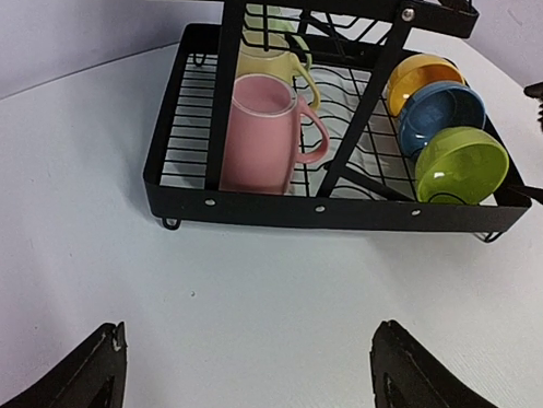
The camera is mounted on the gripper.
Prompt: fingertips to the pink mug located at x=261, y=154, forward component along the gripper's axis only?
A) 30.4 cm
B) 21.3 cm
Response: B) 21.3 cm

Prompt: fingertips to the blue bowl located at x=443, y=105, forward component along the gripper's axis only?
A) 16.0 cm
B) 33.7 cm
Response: B) 33.7 cm

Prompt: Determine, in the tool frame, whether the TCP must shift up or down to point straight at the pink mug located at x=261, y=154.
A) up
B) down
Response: B) down

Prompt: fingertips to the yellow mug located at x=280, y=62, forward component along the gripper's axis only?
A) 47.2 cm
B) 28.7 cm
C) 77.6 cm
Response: B) 28.7 cm

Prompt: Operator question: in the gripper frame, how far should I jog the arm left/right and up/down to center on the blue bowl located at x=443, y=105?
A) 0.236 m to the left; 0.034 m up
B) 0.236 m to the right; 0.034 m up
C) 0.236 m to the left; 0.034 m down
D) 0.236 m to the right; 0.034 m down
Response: D) 0.236 m to the right; 0.034 m down

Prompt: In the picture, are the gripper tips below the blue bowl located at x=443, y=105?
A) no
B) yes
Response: B) yes

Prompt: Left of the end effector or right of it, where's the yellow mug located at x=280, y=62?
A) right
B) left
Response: A) right

